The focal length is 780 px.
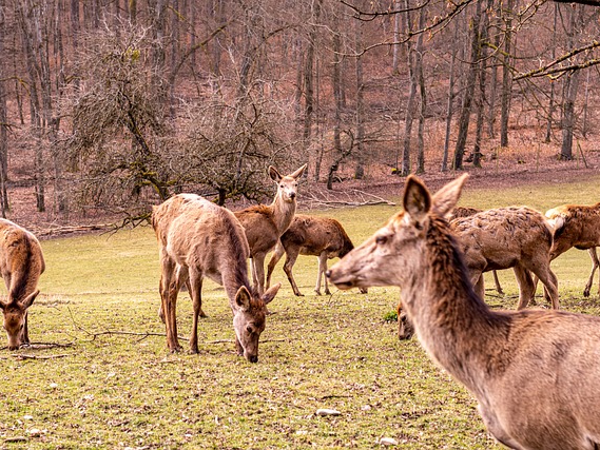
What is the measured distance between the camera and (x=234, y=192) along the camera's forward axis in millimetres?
21284

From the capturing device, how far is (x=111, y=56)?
2370cm

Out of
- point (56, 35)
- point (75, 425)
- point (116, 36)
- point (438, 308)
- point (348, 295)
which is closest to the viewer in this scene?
point (438, 308)

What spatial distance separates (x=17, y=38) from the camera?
61.0 metres

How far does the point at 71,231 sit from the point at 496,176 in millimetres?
21724

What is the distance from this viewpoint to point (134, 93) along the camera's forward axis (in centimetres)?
2307

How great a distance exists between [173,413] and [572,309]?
7.75 meters

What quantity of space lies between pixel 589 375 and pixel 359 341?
649 centimetres

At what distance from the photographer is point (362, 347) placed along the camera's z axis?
10.7 meters

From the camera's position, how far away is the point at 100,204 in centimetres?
2378

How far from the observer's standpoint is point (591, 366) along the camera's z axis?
184 inches

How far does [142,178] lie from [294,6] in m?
22.9

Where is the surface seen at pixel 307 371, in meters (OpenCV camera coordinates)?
(0.09, 1.74, 9.31)

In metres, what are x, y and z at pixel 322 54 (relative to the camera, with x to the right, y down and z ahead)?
(1.23, -9.50, 43.59)

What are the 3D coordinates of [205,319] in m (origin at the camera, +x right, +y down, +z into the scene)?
(-1.66, 1.66, 13.65)

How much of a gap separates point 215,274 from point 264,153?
40.7ft

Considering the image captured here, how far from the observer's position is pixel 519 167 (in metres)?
43.4

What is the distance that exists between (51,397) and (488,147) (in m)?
42.2

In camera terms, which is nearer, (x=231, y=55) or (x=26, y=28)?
(x=231, y=55)

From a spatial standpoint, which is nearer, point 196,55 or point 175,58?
point 175,58

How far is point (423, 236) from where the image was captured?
498 cm

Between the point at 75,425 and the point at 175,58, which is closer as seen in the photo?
the point at 75,425

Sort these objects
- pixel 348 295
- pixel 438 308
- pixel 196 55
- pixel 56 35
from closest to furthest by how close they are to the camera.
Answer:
pixel 438 308 < pixel 348 295 < pixel 56 35 < pixel 196 55
